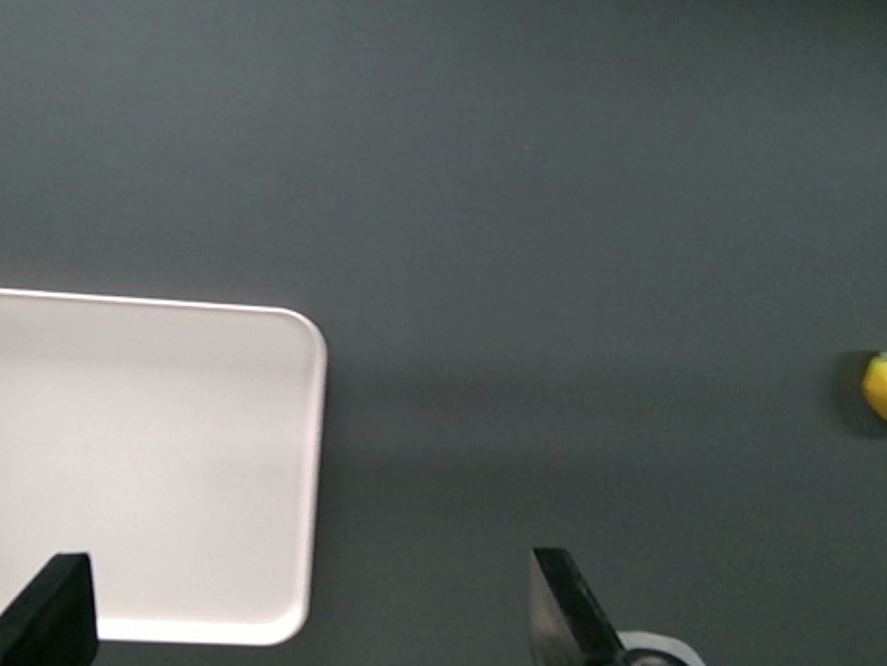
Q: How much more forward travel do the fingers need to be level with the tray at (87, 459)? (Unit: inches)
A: 14.2
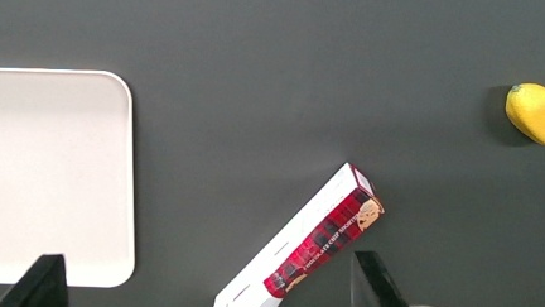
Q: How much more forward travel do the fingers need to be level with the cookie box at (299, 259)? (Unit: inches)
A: 12.6
